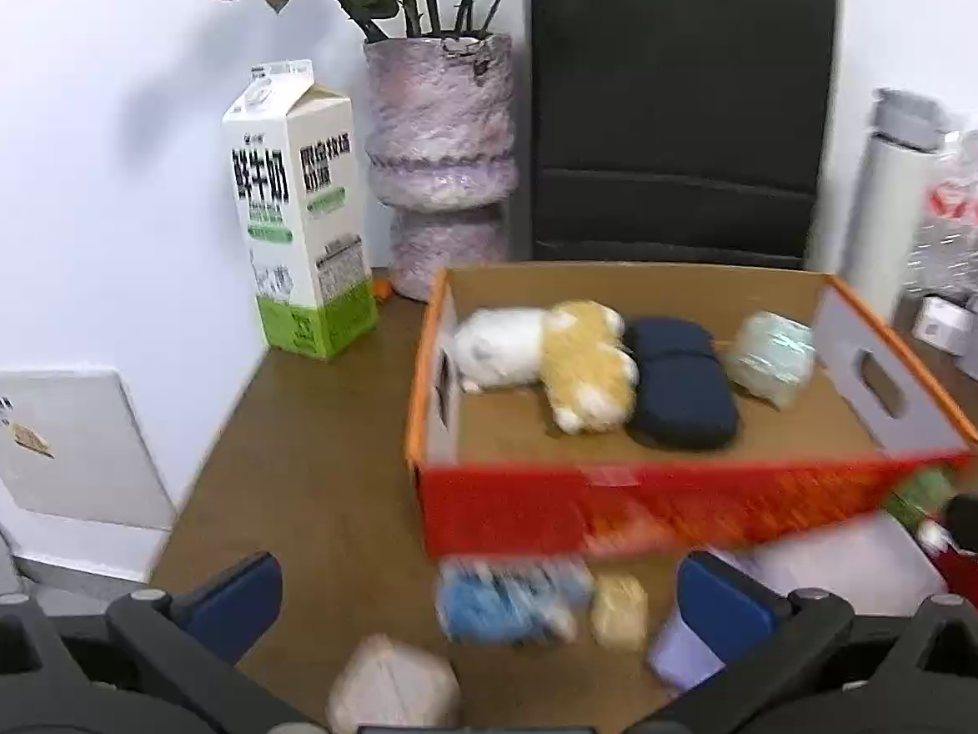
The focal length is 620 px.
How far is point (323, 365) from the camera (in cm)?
49.0
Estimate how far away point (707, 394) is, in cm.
39.0
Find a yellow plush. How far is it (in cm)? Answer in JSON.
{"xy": [584, 363], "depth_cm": 39.8}
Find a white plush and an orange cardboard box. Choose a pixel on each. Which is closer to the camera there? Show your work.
White plush: at (496, 346), depth ≈ 43.0 cm
Orange cardboard box: at (654, 505), depth ≈ 29.3 cm
Comparison: 29.3 < 43.0
Answer: orange cardboard box
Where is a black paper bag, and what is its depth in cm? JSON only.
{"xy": [679, 113], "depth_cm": 45.3}
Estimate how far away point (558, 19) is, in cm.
41.9
